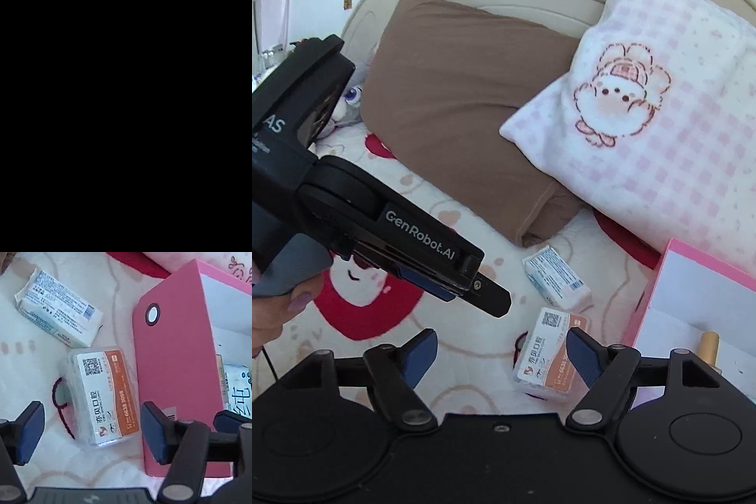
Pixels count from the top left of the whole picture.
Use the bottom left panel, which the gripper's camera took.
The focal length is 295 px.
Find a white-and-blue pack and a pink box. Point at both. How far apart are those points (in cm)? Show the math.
White-and-blue pack: at (59, 309), depth ≈ 26.8 cm
Pink box: at (169, 349), depth ≈ 27.9 cm
Gap across the image ≈ 11.1 cm
Depth gap = 27.9 - 26.8 = 1.1 cm
Distance = √(gap across the image² + depth gap²) = √(11.1² + 1.1²) = 11.2 cm
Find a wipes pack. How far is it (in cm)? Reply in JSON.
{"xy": [238, 392], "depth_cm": 36.8}
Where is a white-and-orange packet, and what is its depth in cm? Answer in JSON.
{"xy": [102, 400], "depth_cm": 25.1}
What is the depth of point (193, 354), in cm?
25.0
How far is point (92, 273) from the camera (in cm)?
32.6
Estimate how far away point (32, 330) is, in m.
0.273
